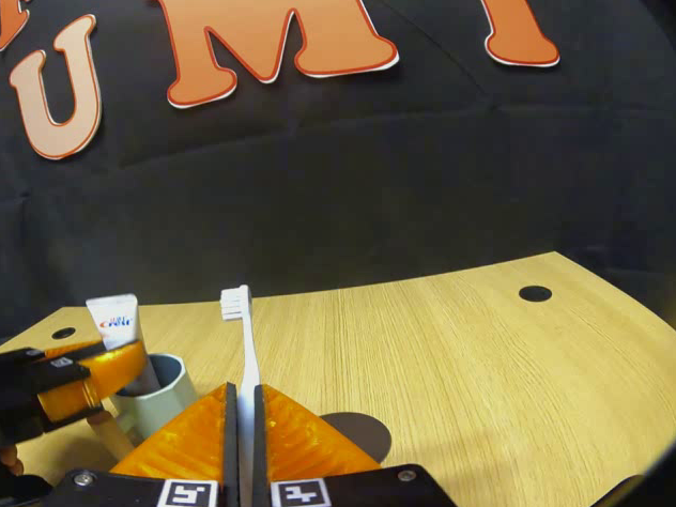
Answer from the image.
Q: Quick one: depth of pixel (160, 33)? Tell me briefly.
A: Close to 426 millimetres.
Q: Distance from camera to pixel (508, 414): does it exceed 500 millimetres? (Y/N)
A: N.
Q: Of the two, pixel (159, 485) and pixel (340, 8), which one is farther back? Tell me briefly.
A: Pixel (340, 8) is the farther one.
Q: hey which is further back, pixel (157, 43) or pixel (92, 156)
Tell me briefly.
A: Pixel (92, 156), I'd say.
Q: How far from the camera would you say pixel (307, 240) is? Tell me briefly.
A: Maybe 554 millimetres.
